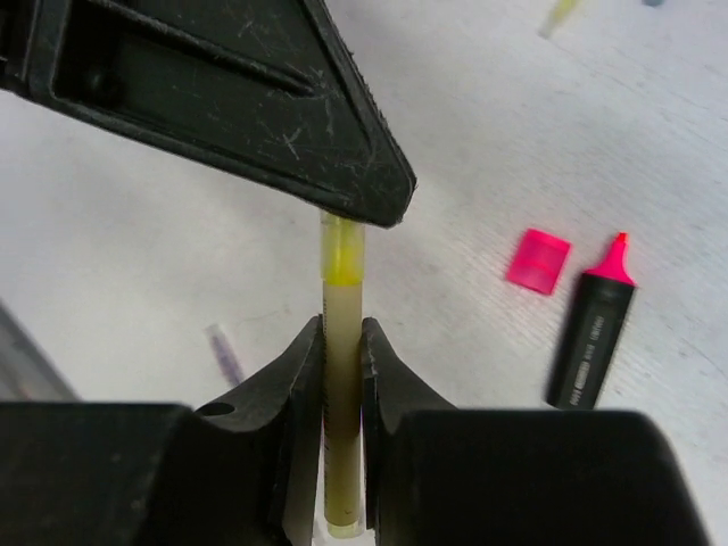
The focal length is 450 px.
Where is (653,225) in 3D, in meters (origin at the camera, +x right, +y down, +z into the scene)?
(0.157, -0.029, 0.240)

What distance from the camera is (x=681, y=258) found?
235 millimetres

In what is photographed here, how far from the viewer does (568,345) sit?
235mm

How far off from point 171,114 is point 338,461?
0.335 ft

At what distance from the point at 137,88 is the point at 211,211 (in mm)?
215

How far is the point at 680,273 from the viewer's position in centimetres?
23.5

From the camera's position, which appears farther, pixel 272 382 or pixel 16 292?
pixel 16 292

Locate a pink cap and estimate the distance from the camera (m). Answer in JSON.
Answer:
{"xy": [538, 261], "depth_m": 0.240}

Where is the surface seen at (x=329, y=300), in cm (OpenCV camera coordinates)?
(-1.0, 0.6, 12.1)

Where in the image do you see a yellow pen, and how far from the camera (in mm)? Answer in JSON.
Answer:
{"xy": [341, 387], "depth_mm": 125}

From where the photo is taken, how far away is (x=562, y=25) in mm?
259

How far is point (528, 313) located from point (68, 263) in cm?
32.6

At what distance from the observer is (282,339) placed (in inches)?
11.25

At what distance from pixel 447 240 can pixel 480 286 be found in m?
0.033

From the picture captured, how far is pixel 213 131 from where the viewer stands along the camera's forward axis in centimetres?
9.9

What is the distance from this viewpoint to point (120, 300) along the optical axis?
0.317 metres

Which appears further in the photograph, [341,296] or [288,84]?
[341,296]

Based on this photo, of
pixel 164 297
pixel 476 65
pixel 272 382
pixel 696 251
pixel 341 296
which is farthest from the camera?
pixel 164 297

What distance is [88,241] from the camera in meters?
0.329
